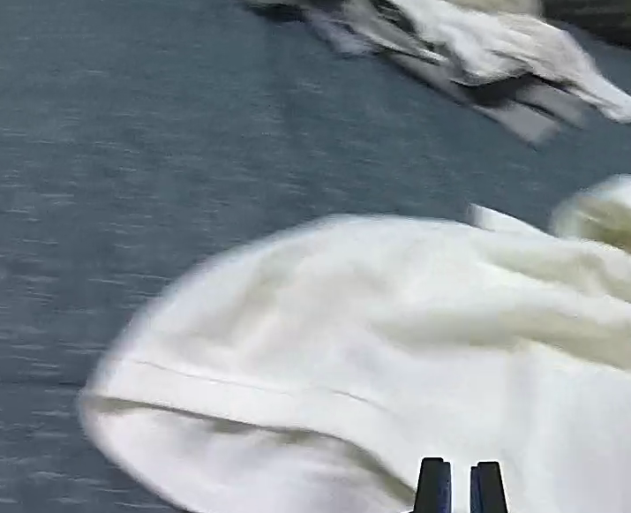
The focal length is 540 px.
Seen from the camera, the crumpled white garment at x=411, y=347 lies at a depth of 21.8 centimeters.
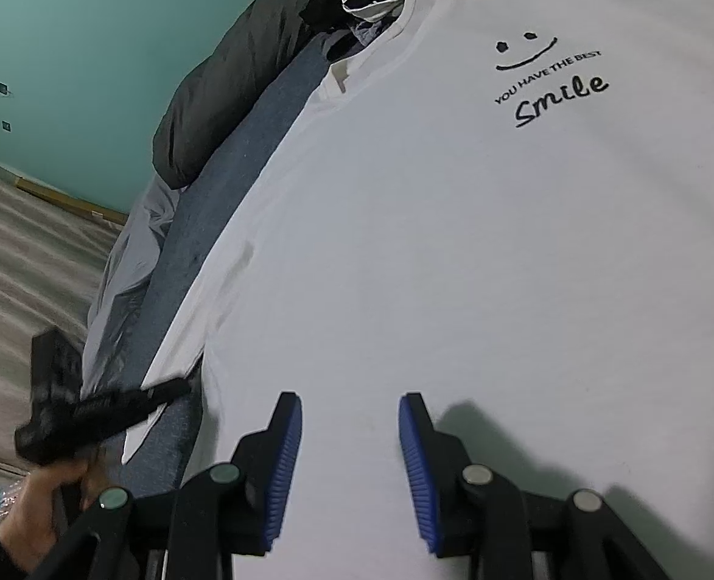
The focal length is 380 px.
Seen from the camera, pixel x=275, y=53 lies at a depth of 68.2 centimeters.
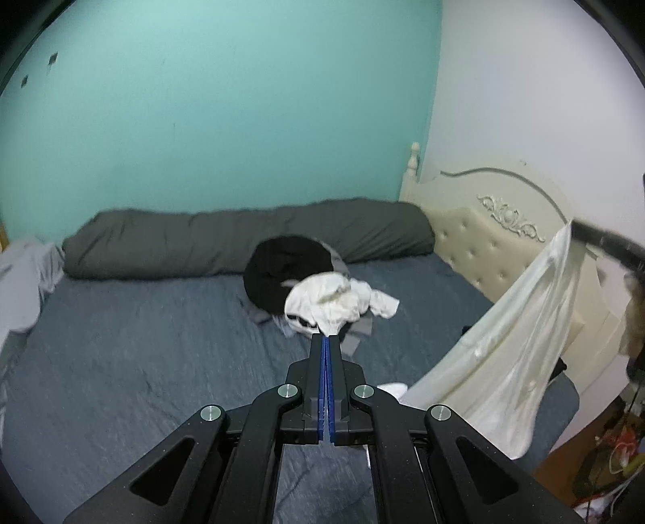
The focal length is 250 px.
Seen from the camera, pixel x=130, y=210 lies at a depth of 86.8 centimeters.
